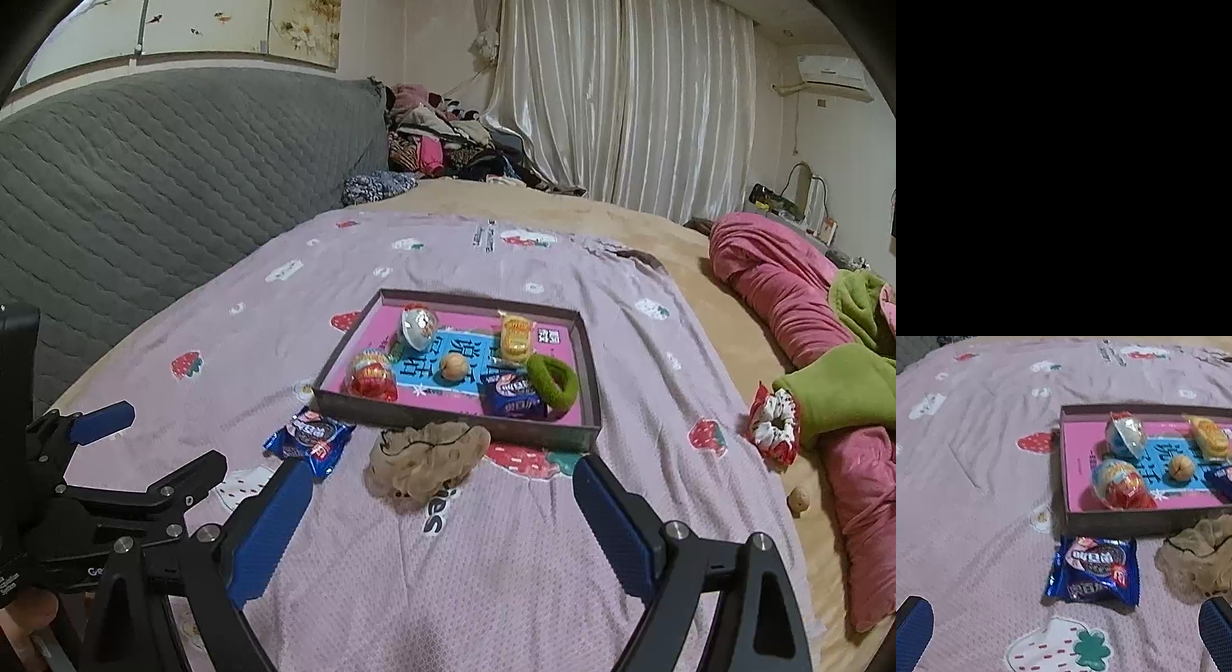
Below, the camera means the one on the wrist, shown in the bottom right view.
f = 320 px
I'd like the distance from the camera to the tray located at column 1182, row 518. Tell me briefly.
Approximately 30.4 centimeters.
I'd like the distance from the camera to the Oreo packet located at column 1095, row 569. Tell me briefly.
Approximately 25.4 centimeters.
Determine whether the Oreo packet located at column 1095, row 569 is wider than 10 centimeters. True or false?
false
How far is the tray located at column 1182, row 518 to the Oreo packet located at column 1095, row 569? Tell me briefly.
11.2 centimeters or so.
